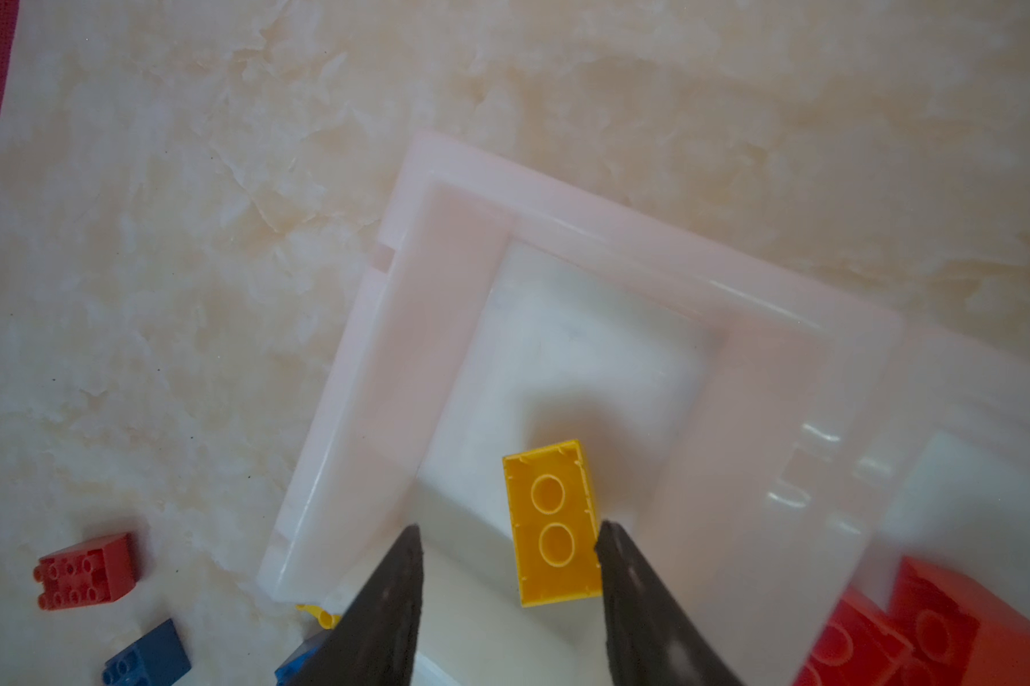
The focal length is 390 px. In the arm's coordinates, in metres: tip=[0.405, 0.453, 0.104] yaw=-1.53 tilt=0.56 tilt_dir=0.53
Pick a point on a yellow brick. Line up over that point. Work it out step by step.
Yellow brick: pixel (552, 505)
Going straight down, the gripper lands at: (548, 468)
Gap right in the image ≈ 0.002 m
Gap up in the image ≈ -0.012 m
Image right, in the arm's axes = (cos(yaw), sin(yaw)) = (cos(-1.53), sin(-1.53)) = (0.041, -0.999)
Image up, in the arm's axes = (-sin(yaw), cos(yaw)) = (0.999, 0.041)
Move = gap right × image right + gap up × image up = 0.002 × (0.041, -0.999) + (-0.012) × (0.999, 0.041) = (-0.012, -0.002) m
Target = tip + move = (0.405, 0.453) + (-0.012, -0.002) = (0.393, 0.451) m
Distance to move = √((-0.012)² + (-0.002)²) = 0.012 m
Lined up already (within 0.02 m)? 0.012 < 0.02, so yes
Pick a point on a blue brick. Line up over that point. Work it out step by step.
Blue brick: pixel (150, 663)
Going straight down, the gripper lands at: (548, 468)
Gap right in the image ≈ -0.238 m
Gap up in the image ≈ -0.128 m
Image right, in the arm's axes = (cos(yaw), sin(yaw)) = (cos(-1.53), sin(-1.53)) = (0.041, -0.999)
Image up, in the arm's axes = (-sin(yaw), cos(yaw)) = (0.999, 0.041)
Move = gap right × image right + gap up × image up = -0.238 × (0.041, -0.999) + (-0.128) × (0.999, 0.041) = (-0.138, 0.233) m
Target = tip + move = (0.405, 0.453) + (-0.138, 0.233) = (0.267, 0.686) m
Distance to move = √((-0.138)² + 0.233²) = 0.271 m
Lined up already (within 0.02 m)? 0.271 ≥ 0.02, so no
